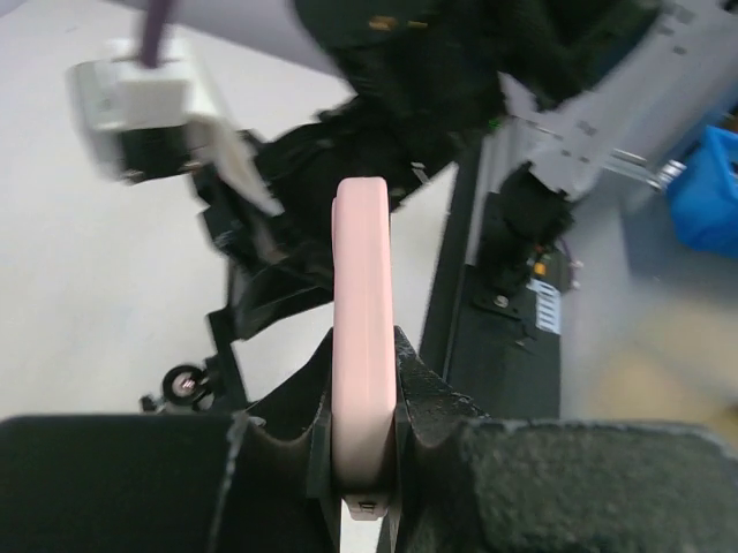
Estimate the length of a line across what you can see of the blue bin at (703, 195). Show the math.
Actual span ≈ 16.9 cm
Opposite edges: (702, 141), (702, 250)
Apparent span = 250 − 141 = 109 px
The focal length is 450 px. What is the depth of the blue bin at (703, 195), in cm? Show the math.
Distance from the camera = focal length × actual span ÷ apparent span = 450 × 16.9 ÷ 109 = 69.8 cm
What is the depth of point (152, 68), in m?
0.141
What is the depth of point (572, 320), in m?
0.570
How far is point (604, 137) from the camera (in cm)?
41.7
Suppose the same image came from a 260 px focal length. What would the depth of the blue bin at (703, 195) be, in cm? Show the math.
Distance from the camera = focal length × actual span ÷ apparent span = 260 × 16.9 ÷ 109 = 40.3 cm
